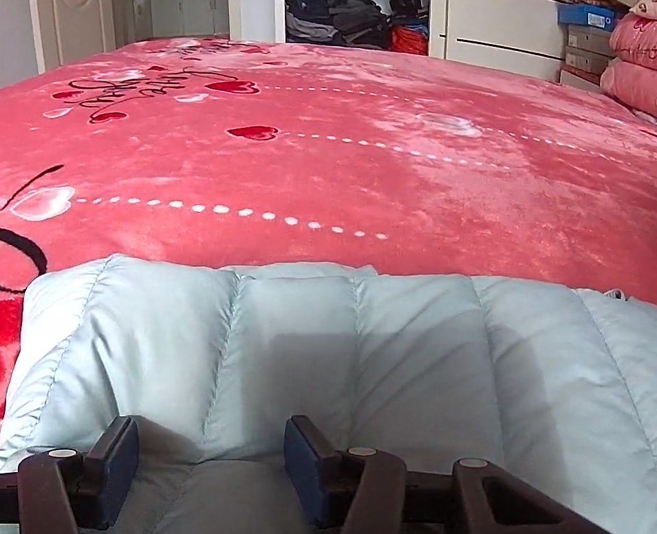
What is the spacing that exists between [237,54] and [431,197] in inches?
33.53

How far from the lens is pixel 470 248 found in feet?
1.32

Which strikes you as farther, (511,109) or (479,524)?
(511,109)

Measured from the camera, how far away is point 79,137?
55.1 centimetres

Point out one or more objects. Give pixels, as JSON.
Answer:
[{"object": "pale blue quilted puffer jacket", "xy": [379, 396]}]

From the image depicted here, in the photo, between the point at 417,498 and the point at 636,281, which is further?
the point at 636,281

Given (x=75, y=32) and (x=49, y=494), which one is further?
(x=75, y=32)

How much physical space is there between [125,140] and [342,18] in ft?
6.98

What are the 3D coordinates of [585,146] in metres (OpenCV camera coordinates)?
(0.415, -0.191, 0.723)

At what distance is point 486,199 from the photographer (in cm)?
48.4

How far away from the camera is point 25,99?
28.83 inches

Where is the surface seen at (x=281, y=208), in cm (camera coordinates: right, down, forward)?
(-3.8, -4.8, 41.7)

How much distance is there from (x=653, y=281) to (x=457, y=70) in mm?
952

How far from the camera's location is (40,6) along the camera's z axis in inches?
76.10

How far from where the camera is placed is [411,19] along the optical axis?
7.648ft

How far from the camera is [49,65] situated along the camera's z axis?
2.10 meters

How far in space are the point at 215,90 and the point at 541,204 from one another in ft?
1.70

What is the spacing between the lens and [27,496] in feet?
0.23
